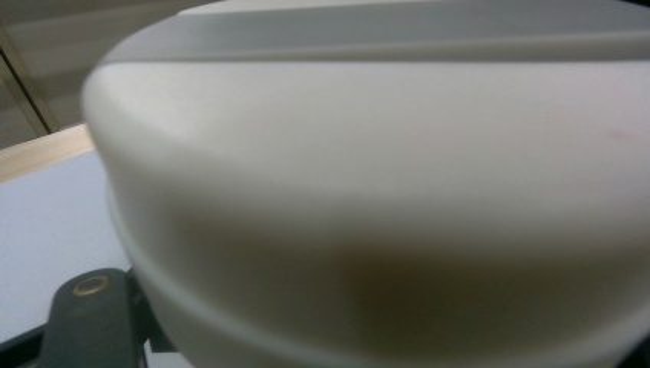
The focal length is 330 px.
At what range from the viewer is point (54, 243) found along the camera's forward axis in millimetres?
169

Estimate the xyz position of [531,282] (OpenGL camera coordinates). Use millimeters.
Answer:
(39, -19, -63)

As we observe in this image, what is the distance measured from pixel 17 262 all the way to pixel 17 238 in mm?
20

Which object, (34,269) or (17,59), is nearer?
(34,269)

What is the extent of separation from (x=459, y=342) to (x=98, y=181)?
0.226m

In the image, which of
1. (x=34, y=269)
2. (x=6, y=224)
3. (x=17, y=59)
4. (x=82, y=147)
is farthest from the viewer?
(x=17, y=59)

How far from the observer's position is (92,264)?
157mm

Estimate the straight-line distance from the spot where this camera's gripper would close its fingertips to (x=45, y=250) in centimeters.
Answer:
15.9

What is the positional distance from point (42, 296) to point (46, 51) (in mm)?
1249

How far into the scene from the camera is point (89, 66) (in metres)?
1.128

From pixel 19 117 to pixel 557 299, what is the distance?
143.2 cm

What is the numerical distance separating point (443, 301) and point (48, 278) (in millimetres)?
175

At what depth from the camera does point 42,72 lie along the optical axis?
3.426 feet

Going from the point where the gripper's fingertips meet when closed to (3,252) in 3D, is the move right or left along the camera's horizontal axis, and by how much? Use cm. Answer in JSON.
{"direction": "left", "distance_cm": 16.9}

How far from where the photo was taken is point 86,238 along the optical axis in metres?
0.171

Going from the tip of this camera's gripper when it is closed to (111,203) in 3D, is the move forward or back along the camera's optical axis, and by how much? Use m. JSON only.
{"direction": "forward", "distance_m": 0.075}

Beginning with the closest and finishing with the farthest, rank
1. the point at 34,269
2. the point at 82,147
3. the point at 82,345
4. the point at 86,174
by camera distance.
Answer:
1. the point at 82,345
2. the point at 34,269
3. the point at 86,174
4. the point at 82,147

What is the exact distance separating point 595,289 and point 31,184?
0.278 meters

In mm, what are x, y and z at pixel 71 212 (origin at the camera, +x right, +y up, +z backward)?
(-143, -16, -186)

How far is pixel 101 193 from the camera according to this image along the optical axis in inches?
7.85

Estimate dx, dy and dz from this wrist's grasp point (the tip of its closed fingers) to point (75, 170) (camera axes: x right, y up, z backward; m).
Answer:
(-0.175, 0.016, -0.105)

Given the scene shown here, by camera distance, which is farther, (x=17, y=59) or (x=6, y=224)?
(x=17, y=59)

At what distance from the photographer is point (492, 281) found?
0.062 metres

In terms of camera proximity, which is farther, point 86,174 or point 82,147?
point 82,147

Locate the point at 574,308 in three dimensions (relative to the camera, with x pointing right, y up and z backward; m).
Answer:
(0.048, -0.024, -0.063)

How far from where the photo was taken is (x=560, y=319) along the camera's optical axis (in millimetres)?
63

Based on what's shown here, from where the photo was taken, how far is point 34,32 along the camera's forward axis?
994 mm
